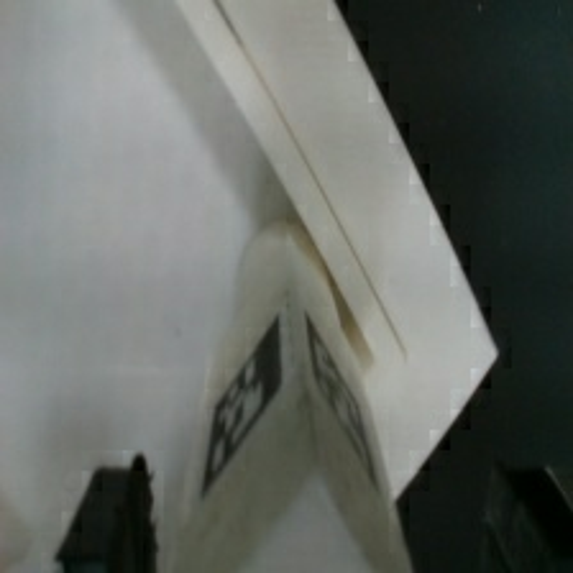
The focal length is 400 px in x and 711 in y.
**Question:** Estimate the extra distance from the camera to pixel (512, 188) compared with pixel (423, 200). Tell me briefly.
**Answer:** That's about 3.0 centimetres.

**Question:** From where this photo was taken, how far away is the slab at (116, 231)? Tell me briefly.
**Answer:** 13.7 centimetres or so.

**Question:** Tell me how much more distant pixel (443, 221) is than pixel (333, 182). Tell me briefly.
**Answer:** Around 3.3 centimetres, I think.

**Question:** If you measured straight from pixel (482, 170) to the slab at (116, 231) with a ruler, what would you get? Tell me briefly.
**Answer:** 12.7 centimetres or so.

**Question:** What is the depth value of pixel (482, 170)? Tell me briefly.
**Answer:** 14.2 centimetres.

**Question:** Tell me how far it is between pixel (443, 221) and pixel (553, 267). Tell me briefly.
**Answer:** Estimated: 4.5 centimetres.

